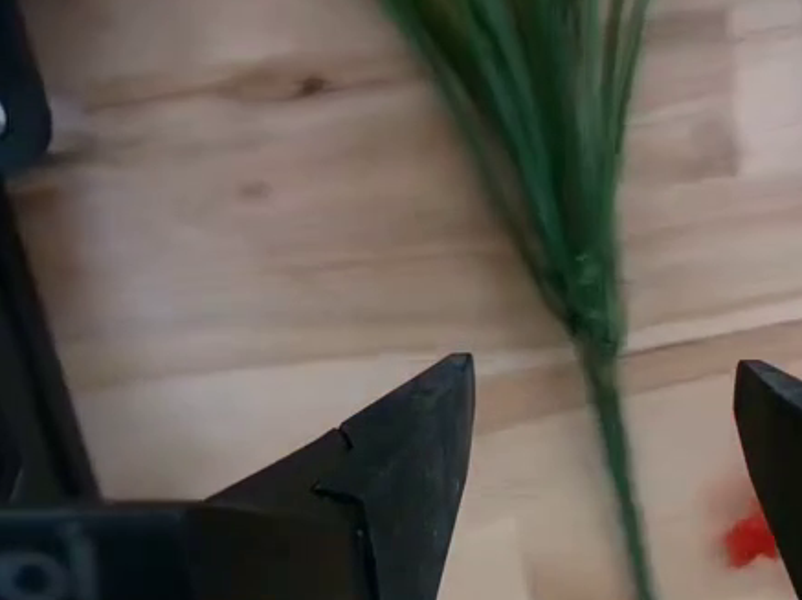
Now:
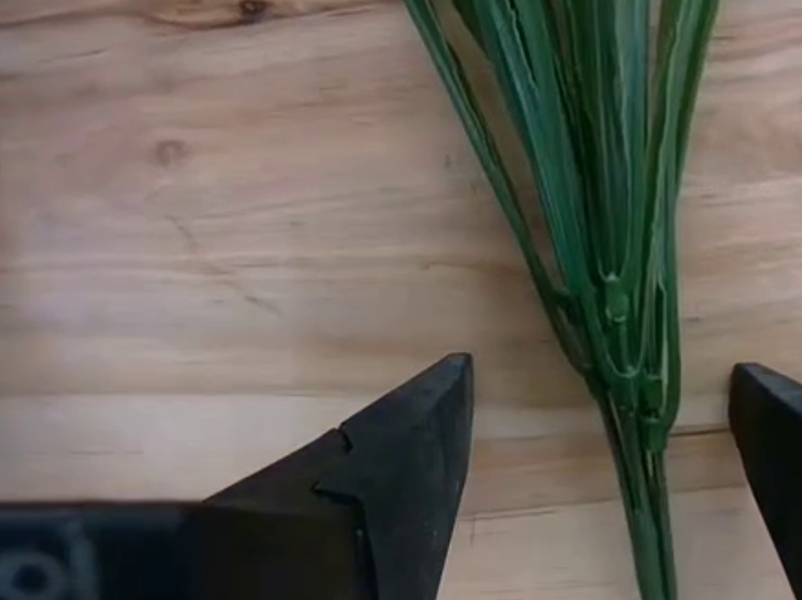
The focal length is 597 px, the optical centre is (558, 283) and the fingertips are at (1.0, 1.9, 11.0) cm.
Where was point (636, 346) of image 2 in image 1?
[601, 298]
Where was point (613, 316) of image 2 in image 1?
[584, 281]
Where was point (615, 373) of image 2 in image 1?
[581, 317]
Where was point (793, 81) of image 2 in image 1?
[681, 124]
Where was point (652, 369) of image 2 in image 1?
[604, 312]
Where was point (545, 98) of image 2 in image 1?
[537, 150]
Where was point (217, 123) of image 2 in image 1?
[292, 169]
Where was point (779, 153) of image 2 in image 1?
[674, 168]
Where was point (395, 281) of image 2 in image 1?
[424, 270]
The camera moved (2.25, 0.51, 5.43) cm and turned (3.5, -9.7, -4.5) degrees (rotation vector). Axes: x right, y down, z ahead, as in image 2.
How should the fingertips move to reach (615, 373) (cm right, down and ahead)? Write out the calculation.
In image 1: (581, 317)
Lens distortion: small
Corrected for the turn = (581, 317) rotated by (-3.5, 9.7, 4.5) degrees = (680, 361)
Shift in x = 680 − 615 = 65 px
Pixels from centre = 680 − 558 = 122 px
Depth = (focal length × move right − pixels from centre × move ahead) / shift = (597 × 2.25 − 122 × 5.43) / 65 = (1343.25 − 662.46) / 65 = 680.79 / 65 = 10.5 cm
Right of the camera = (x − centre x) × depth / focal length = (615 − 558) × 10.5 / 597 = 1.0 cm
Down from the camera = (y − centre y) × depth / focal length = (373 − 283) × 10.5 / 597 = 1.6 cm
Offset = (right, down, depth) − fingertips = (1.0, 1.6, 10.5) − (1.0, 1.9, 11.0) = (0.0, -0.3, -0.5) cm
Would the fingertips close on that exact spot? yes
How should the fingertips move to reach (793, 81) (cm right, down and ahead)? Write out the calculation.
In image 1: (681, 124)
Lens distortion: small
Corrected for the turn = (681, 124) rotated by (-3.5, 9.7, 4.5) degrees = (800, 170)
Shift in y = 170 − 81 = 89 px
Pixels from centre = 170 − 283 = -113 px
Depth = (focal length × move down − pixels from centre × move ahead) / shift = (597 × 0.51 − (-113) × 5.43) / 89 = (304.47 − (-613.59)) / 89 = 918.06 / 89 = 10.3 cm
Right of the camera = (x − centre x) × depth / focal length = (793 − 558) × 10.3 / 597 = 4.1 cm
Down from the camera = (y − centre y) × depth / focal length = (81 − 283) × 10.3 / 597 = -3.5 cm
Offset = (right, down, depth) − fingertips = (4.1, -3.5, 10.3) − (1.0, 1.9, 11.0) = (3.1, -5.4, -0.7) cm
Would the fingertips close on that exact spot? no
